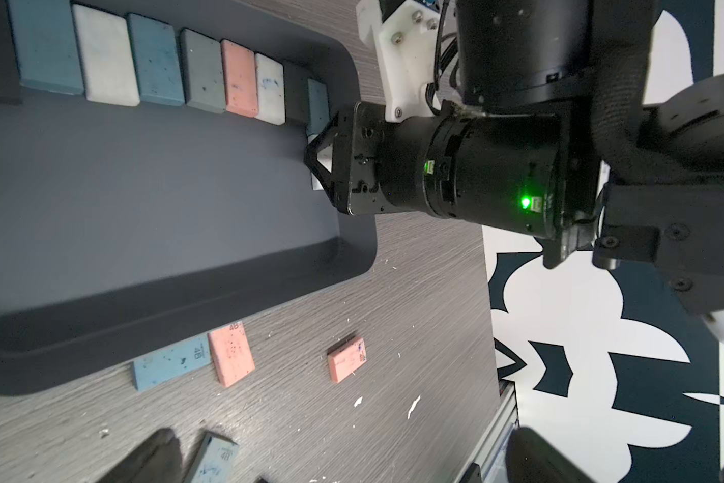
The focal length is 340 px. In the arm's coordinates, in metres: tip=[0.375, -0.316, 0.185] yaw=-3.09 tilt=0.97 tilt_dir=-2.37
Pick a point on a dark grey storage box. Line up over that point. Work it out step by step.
Dark grey storage box: pixel (105, 344)
Where the gripper would land: (142, 369)
Gap right in the picture ≈ -0.022 m
Gap up in the picture ≈ 0.017 m
Picture right, in the arm's axes = (cos(yaw), sin(yaw)) = (cos(-3.09), sin(-3.09)) = (-0.999, -0.052)
Picture up, in the arm's axes = (-sin(yaw), cos(yaw)) = (0.052, -0.999)
Move = gap right × picture right + gap up × picture up = -0.022 × (-0.999, -0.052) + 0.017 × (0.052, -0.999) = (0.023, -0.016) m
Target = tip + move = (0.375, -0.316) + (0.023, -0.016) = (0.398, -0.332) m
Length of the move = √(0.023² + (-0.016)²) = 0.028 m
Lined up already (within 0.02 m)? 0.028 ≥ 0.02, so no
